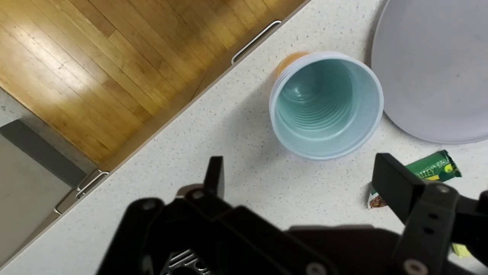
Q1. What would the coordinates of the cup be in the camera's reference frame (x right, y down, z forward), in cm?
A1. (9.3, -4.5, 32.4)

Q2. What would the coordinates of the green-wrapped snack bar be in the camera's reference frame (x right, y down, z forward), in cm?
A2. (26.7, 4.4, 39.5)

